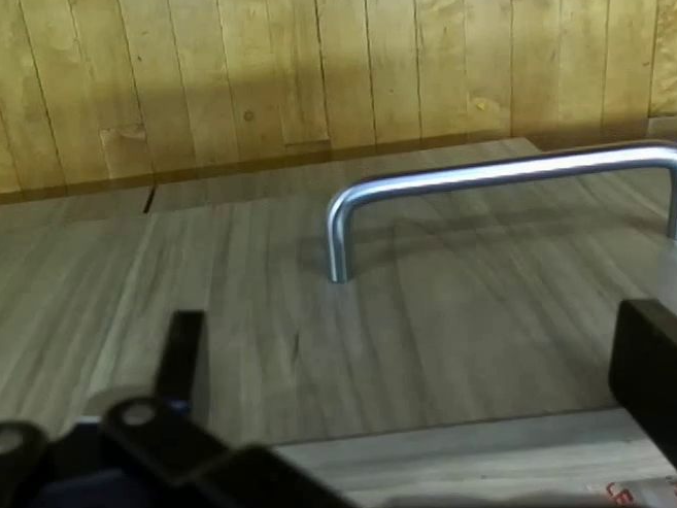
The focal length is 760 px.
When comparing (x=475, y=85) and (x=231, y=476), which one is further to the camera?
(x=475, y=85)

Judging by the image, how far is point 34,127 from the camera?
0.936 metres

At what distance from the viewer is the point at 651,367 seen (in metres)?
0.151

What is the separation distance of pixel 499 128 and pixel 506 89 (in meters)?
0.052

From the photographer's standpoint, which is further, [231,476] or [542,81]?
[542,81]

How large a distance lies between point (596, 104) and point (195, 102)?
522 millimetres

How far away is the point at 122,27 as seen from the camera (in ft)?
2.950

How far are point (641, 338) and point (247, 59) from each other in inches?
33.14

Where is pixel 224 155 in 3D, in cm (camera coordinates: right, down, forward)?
(-15.1, -13.0, 98.4)

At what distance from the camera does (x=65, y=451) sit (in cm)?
11.2

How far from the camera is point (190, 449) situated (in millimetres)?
105

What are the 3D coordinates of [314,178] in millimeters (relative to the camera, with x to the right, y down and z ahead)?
(-28, -85, 857)

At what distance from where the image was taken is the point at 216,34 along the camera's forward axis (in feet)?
3.012

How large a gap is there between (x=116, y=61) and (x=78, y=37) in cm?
5.2

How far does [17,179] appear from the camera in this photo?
0.960 meters

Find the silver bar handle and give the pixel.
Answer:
[510, 176]

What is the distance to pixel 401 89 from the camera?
98.0 cm
